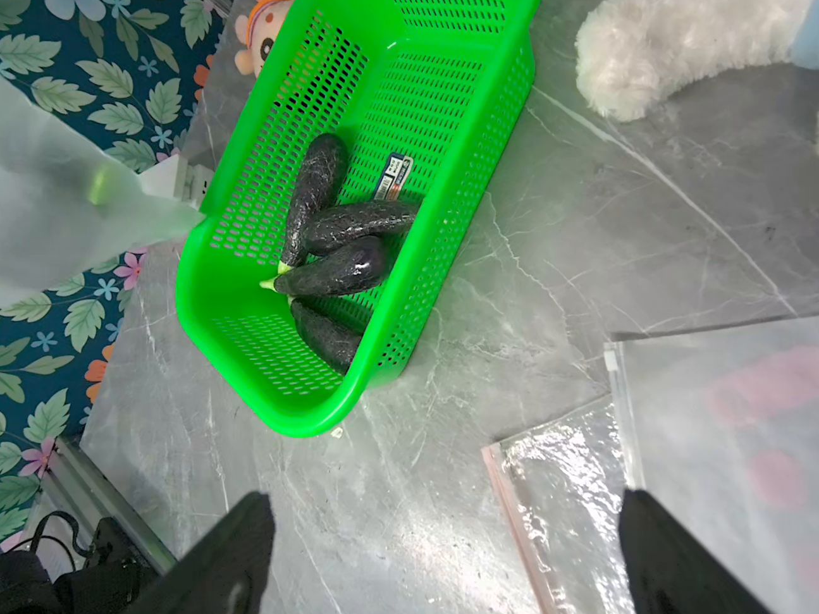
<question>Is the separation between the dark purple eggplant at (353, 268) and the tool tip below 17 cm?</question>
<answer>Nope.</answer>
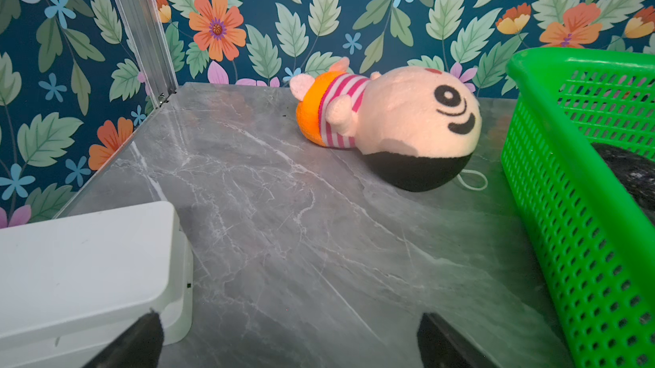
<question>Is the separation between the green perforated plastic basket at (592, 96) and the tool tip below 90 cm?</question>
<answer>Yep.</answer>
